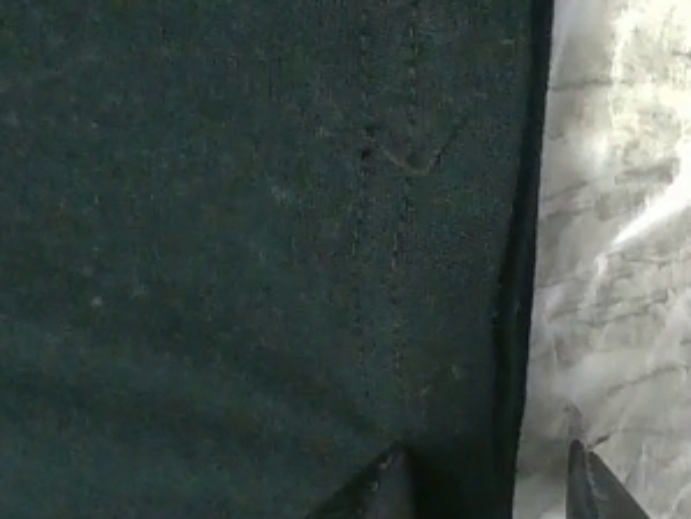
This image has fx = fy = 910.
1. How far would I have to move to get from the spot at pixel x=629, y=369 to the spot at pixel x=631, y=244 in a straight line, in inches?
0.8 inches.
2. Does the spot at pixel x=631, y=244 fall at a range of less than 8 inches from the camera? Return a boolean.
True
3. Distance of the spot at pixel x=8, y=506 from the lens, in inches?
6.6 inches.
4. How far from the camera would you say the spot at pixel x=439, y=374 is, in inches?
5.4 inches.
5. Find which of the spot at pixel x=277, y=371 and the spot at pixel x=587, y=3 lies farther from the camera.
The spot at pixel x=277, y=371.
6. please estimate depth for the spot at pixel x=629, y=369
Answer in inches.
5.3 inches.
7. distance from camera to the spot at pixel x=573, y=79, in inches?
4.7 inches.
